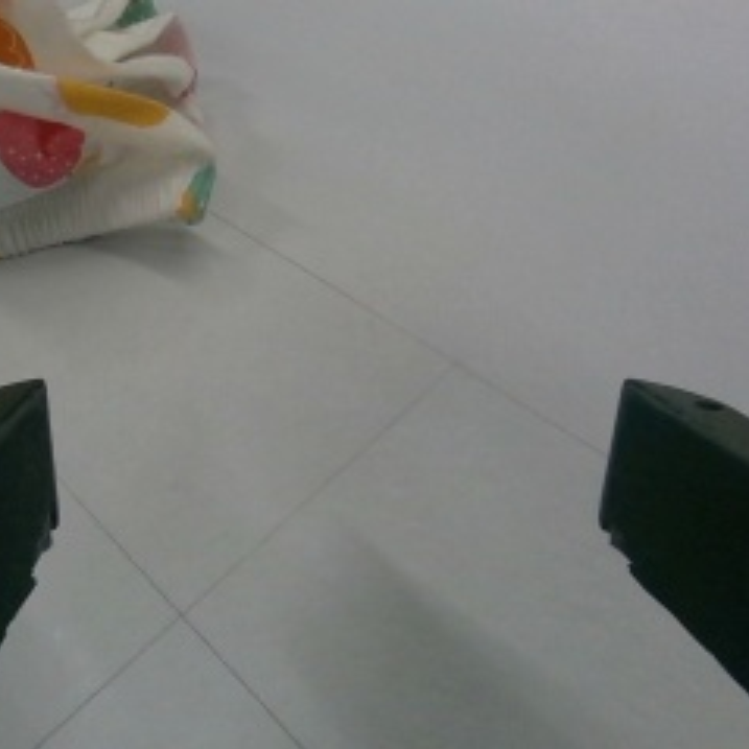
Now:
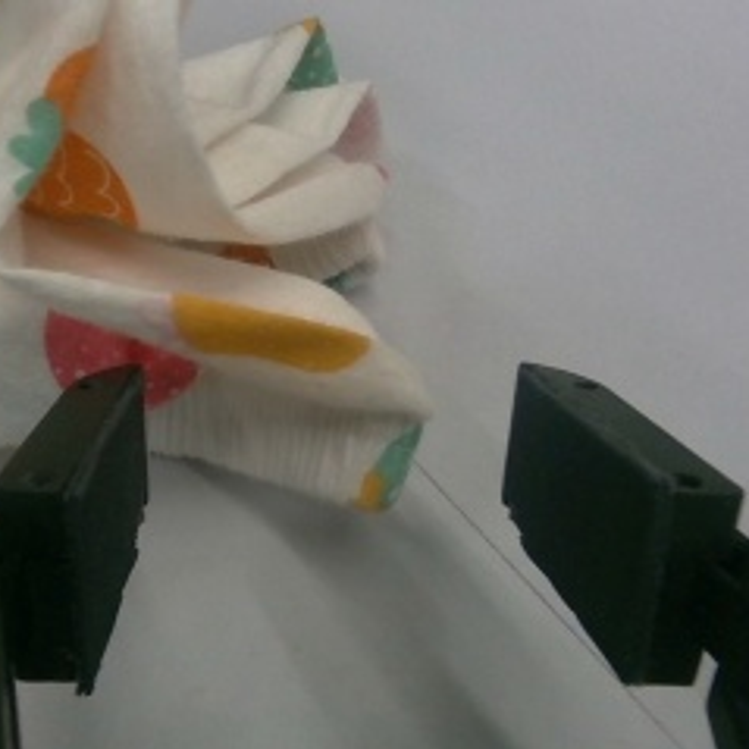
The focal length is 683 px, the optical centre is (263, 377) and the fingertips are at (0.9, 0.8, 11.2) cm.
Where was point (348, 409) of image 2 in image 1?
[168, 156]
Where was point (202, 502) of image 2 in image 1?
[101, 266]
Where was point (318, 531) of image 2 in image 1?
[171, 251]
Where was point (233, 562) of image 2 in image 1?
[124, 299]
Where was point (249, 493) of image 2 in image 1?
[126, 249]
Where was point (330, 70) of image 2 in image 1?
[152, 9]
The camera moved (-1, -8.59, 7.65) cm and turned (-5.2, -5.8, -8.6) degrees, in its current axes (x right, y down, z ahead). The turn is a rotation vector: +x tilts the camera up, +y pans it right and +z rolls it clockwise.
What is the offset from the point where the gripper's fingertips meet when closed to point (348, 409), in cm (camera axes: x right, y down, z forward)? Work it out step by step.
In image 1: (168, 156)
Lens distortion: small
Corrected for the turn = (168, 156) rotated by (5.2, 5.8, 8.6) degrees = (275, 80)
Shift in y = 80 - 409 = -329 px
Pixels from centre = 80 - 377 = -297 px
Depth = (focal length * move down - pixels from centre * move ahead) / shift = (683 * (-8.59) - (-297) * 7.65) / (-329) = (-5866.97 - (-2272.05)) / (-329) = -3594.92 / (-329) = 10.9 cm
Right of the camera = (x - centre x) * depth / focal length = (348 - 263) * 10.9 / 683 = 1.4 cm
Down from the camera = (y - centre y) * depth / focal length = (409 - 377) * 10.9 / 683 = 0.5 cm
Offset = (right, down, depth) - fingertips = (1.4, 0.5, 10.9) - (0.9, 0.8, 11.2) = (0.5, -0.3, -0.3) cm
Between the fingers? yes
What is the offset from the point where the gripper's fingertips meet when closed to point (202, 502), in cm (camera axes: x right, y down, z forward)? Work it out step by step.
In image 1: (101, 266)
Lens distortion: small
Corrected for the turn = (101, 266) rotated by (5.2, 5.8, 8.6) degrees = (193, 186)
Shift in y = 186 - 502 = -316 px
Pixels from centre = 186 - 377 = -191 px
Depth = (focal length * move down - pixels from centre * move ahead) / shift = (683 * (-8.59) - (-191) * 7.65) / (-316) = (-5866.97 - (-1461.15)) / (-316) = -4405.82 / (-316) = 13.9 cm
Right of the camera = (x - centre x) * depth / focal length = (202 - 263) * 13.9 / 683 = -1.2 cm
Down from the camera = (y - centre y) * depth / focal length = (502 - 377) * 13.9 / 683 = 2.5 cm
Offset = (right, down, depth) - fingertips = (-1.2, 2.5, 13.9) - (0.9, 0.8, 11.2) = (-2.1, 1.7, 2.7) cm
Between the fingers? no
